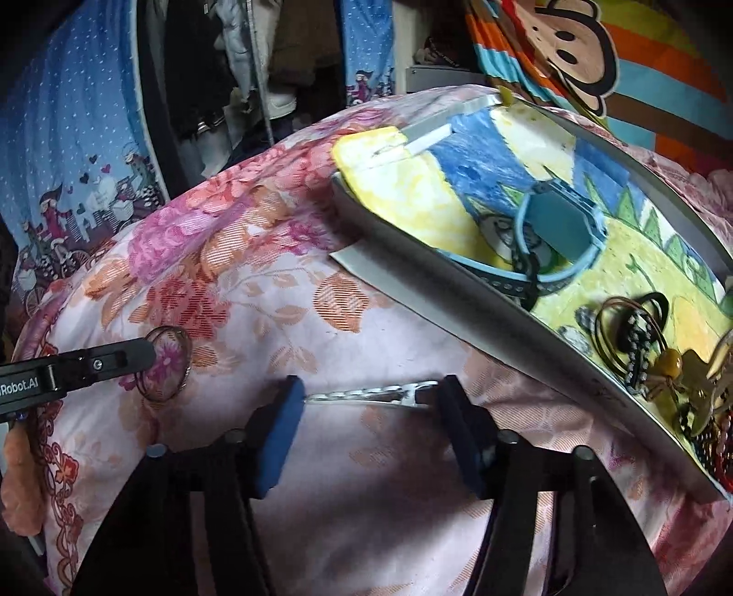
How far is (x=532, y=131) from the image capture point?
0.705ft

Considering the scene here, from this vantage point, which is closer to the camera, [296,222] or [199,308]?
[199,308]

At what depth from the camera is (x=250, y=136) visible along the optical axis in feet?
3.09

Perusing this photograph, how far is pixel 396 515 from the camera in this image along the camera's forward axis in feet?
0.27

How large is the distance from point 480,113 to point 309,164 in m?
0.18

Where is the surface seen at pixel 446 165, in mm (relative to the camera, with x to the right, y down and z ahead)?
(58, -107, 184)

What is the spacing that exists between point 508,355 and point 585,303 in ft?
0.21

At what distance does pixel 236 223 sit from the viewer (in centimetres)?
17.7

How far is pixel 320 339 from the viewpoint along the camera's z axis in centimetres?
13.0

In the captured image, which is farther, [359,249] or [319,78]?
[319,78]

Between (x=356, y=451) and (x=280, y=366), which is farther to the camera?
(x=280, y=366)

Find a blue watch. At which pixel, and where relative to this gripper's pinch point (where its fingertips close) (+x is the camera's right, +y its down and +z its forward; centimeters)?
(557, 225), offset (10.4, -8.3, -0.4)

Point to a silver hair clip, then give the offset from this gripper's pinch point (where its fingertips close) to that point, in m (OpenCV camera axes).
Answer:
(371,393), offset (0.000, -0.002, -0.015)

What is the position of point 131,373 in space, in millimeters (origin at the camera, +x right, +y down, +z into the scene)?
(-131, 36, 111)

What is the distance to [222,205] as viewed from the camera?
229 mm

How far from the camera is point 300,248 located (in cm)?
16.2

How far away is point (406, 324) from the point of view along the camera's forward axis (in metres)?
0.13

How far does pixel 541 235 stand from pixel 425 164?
0.309ft

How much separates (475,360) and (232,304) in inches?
4.95

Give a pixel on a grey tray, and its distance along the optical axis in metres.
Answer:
[458,298], 0.130 metres
